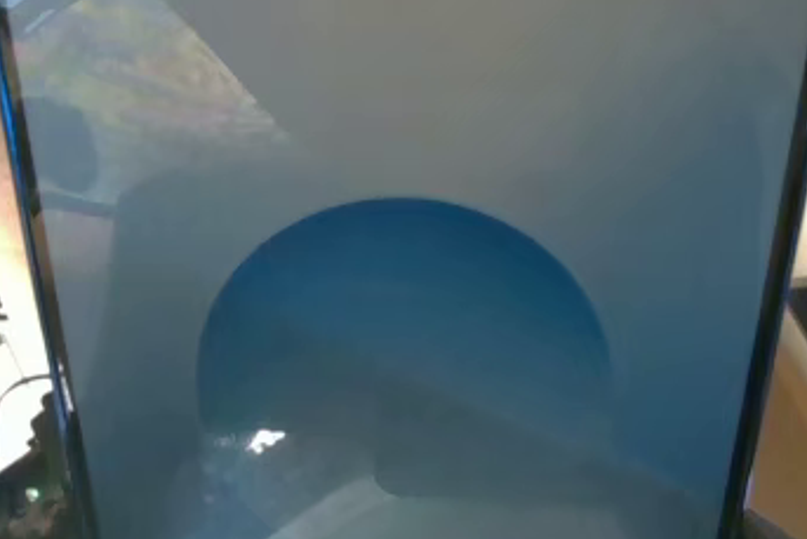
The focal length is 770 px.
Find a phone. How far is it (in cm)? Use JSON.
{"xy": [412, 104], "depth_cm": 7.1}
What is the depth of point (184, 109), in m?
0.071
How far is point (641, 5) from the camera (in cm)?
6.8
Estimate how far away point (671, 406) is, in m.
0.081
